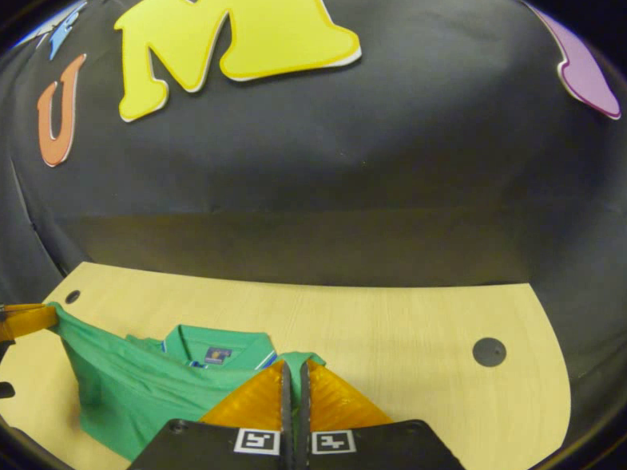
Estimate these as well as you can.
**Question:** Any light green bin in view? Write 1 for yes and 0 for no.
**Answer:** 0

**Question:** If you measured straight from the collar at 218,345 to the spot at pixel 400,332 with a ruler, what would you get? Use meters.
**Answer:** 0.250 m

